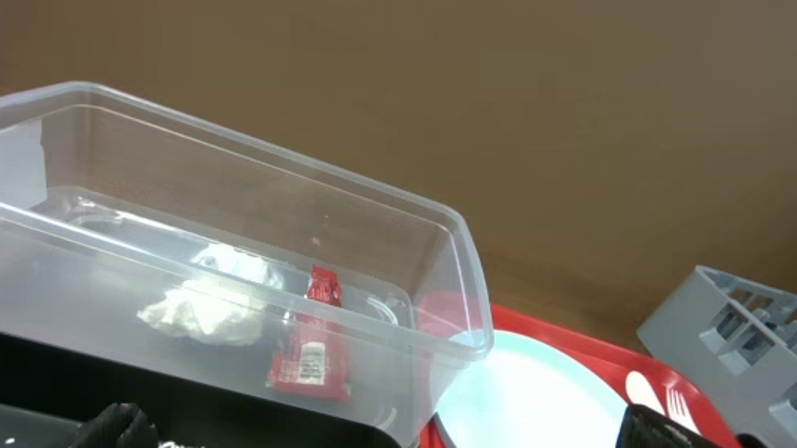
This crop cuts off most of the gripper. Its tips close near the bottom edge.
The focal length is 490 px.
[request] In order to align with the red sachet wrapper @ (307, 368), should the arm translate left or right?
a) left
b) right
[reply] a
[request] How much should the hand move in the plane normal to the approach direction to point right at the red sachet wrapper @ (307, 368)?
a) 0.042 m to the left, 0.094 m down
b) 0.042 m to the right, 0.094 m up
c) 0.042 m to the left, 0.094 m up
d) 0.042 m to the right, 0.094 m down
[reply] a
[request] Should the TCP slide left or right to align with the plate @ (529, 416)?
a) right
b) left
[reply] a
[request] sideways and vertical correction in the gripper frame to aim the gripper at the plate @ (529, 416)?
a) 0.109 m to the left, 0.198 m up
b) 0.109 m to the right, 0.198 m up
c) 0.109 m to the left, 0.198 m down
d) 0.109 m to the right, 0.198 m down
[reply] d
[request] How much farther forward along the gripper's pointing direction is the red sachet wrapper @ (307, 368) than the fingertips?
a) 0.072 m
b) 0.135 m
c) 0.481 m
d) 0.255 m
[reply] b
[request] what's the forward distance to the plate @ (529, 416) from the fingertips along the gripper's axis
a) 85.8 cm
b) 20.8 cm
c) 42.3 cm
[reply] b
